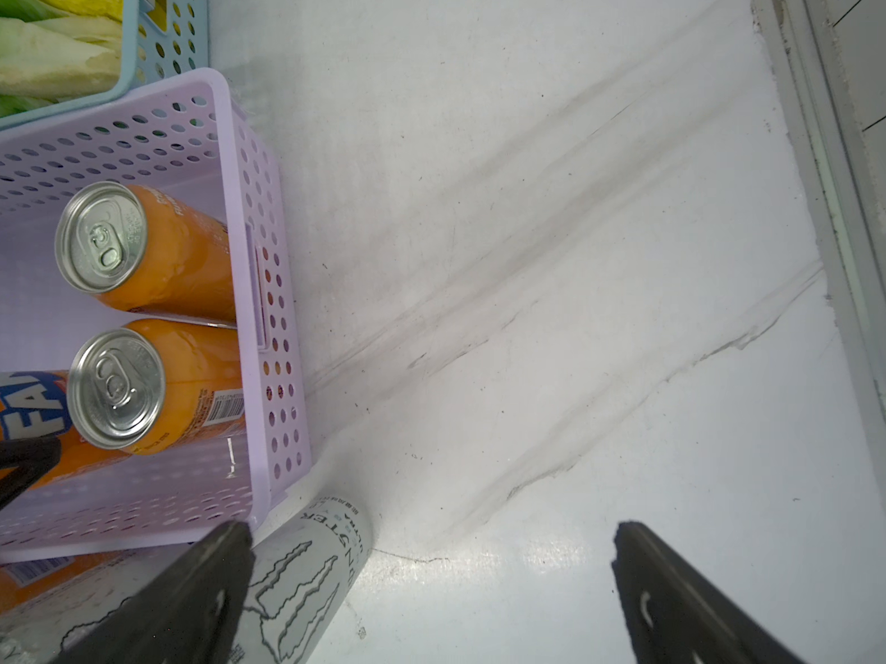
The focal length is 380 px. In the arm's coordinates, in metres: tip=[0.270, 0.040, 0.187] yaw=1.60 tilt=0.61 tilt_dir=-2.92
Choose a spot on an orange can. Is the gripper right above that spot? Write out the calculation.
Orange can: at (141, 251)
Where the gripper would land: (470, 440)
Offset right in the image ≈ -0.155 m
Offset up in the image ≈ 0.097 m
Image right, in the arm's axes = (cos(yaw), sin(yaw)) = (cos(1.60), sin(1.60)) = (-0.029, 1.000)
Image up, in the arm's axes = (-sin(yaw), cos(yaw)) = (-1.000, -0.029)
Move = offset right × image right + offset up × image up = -0.155 × (-0.029, 1.000) + 0.097 × (-1.000, -0.029) = (-0.093, -0.158) m
New position = tip + move = (0.270, 0.040) + (-0.093, -0.158) = (0.177, -0.118) m
Distance to move = √((-0.093)² + (-0.158)²) = 0.183 m
Lined up (within 0.02 m)? 0.183 ≥ 0.02, so no
